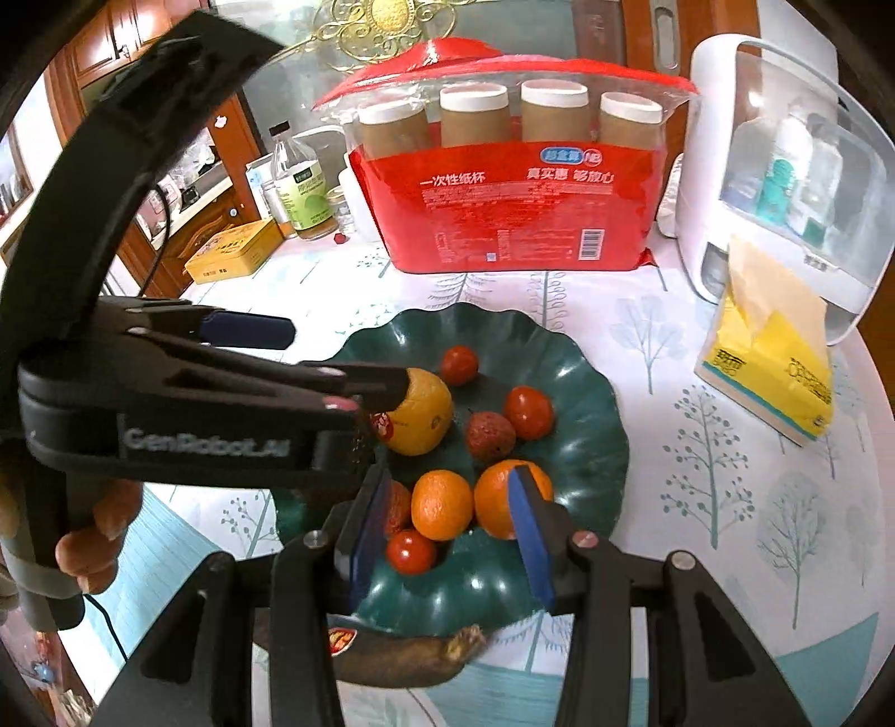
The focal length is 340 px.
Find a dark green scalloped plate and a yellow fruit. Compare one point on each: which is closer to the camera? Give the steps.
Dark green scalloped plate: at (480, 584), depth ≈ 17.0 cm
Yellow fruit: at (411, 430), depth ≈ 19.7 cm
Comparison: 17.0 < 19.7
Closer: dark green scalloped plate
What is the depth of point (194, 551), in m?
0.205
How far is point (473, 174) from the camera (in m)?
0.240
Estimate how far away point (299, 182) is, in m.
0.386
